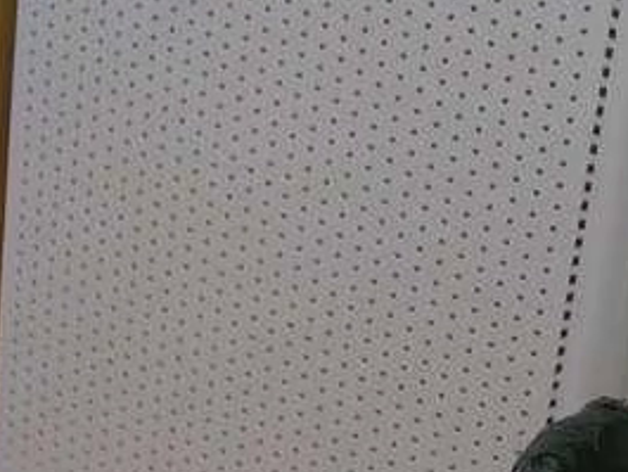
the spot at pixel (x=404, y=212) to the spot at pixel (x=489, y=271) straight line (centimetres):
8.3
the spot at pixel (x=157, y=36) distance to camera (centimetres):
83.0
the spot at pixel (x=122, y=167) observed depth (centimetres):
85.2
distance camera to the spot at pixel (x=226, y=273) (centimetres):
81.3
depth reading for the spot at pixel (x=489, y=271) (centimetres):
71.3
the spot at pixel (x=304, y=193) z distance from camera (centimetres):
77.8
